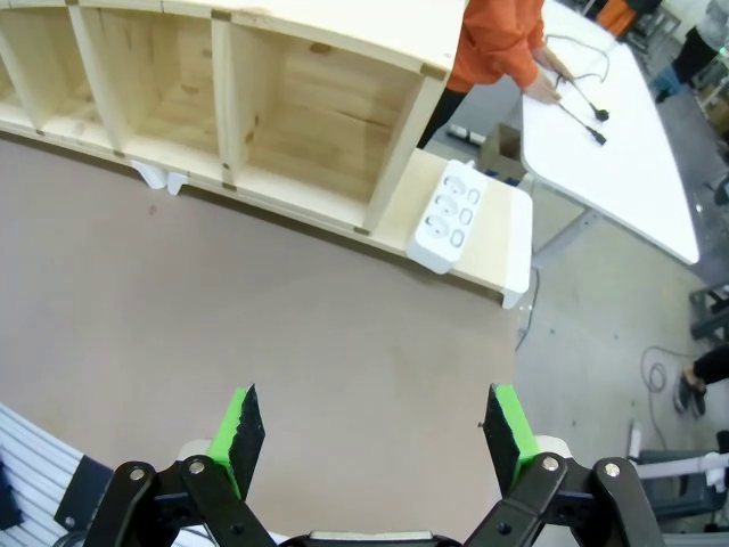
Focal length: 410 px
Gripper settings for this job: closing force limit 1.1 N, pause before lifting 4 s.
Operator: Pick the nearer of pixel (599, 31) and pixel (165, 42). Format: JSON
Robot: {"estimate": "pixel (165, 42)"}
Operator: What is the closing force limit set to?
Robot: 1.1 N
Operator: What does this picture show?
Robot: A robot gripper is held over a brown surface in front of a wooden shelf unit with a power strip on its end, while people and a table are visible in the background.
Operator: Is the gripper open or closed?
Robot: The gripper is open.
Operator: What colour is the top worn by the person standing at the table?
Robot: The top is orange.
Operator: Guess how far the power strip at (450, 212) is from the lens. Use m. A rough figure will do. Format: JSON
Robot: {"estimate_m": 0.56}
